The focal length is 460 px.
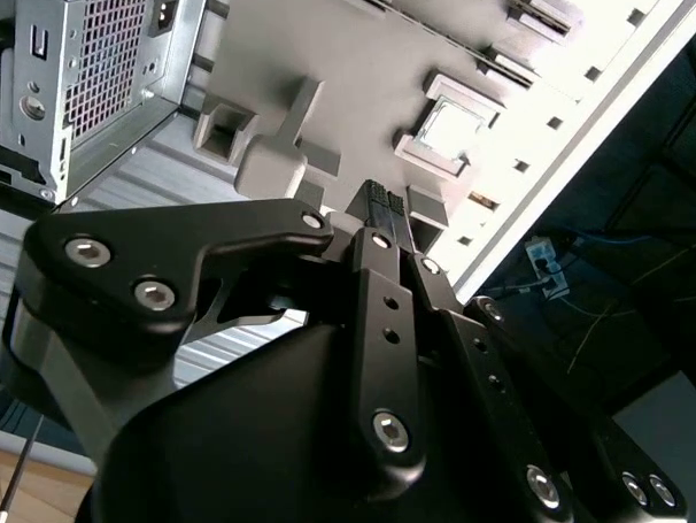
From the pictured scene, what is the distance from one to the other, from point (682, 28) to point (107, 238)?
37.9cm

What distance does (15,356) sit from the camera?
0.08 meters

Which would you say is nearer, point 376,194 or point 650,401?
point 376,194

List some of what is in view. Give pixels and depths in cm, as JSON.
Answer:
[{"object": "hex-socket bolt", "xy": [391, 429], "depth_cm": 6.8}]

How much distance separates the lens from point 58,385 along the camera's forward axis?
0.243 feet

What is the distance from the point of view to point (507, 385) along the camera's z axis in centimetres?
9.1

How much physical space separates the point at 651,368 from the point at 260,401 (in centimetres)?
192.9

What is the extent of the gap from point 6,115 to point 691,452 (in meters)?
1.89

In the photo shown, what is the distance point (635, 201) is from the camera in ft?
4.09

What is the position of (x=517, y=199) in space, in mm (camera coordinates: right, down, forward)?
(142, -52, 380)

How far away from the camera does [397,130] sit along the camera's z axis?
34.3cm

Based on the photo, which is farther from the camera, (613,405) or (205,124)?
(613,405)

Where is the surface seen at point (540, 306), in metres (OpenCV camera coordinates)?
(0.629, 0.147, 1.483)

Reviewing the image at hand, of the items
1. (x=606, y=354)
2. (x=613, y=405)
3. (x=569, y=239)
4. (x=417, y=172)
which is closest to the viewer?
(x=417, y=172)

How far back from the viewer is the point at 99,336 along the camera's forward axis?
0.07 meters

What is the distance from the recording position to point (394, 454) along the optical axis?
2.50 inches

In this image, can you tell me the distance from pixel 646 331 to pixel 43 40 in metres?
1.78

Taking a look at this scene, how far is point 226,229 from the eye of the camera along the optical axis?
0.10m
